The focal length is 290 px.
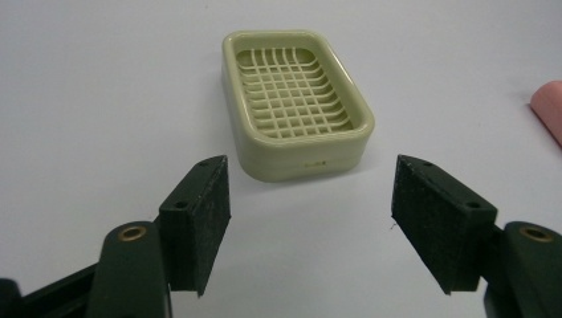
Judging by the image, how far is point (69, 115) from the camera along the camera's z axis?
19.5 centimetres

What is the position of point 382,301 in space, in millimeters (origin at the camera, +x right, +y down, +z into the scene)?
(52, 72, 146)

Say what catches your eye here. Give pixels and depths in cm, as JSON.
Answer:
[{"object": "soap dish", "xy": [296, 100], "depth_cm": 20.9}]

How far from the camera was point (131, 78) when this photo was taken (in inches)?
8.86

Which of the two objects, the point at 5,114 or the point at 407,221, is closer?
the point at 407,221

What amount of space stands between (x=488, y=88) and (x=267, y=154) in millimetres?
249

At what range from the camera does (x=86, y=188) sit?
0.16 meters

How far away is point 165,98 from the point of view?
0.709 feet

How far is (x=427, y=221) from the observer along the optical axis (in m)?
0.08

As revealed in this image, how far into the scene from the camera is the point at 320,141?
0.17 metres

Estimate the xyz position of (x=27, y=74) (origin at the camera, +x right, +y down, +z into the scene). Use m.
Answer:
(-0.190, -0.063, 0.214)

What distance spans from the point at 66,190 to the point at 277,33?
182 mm

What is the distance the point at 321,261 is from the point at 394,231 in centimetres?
5.0

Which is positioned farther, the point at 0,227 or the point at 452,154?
the point at 452,154

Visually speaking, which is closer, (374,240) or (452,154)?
(374,240)

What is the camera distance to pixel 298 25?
0.31 meters

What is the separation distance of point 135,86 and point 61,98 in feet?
0.16

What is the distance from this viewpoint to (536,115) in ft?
0.85
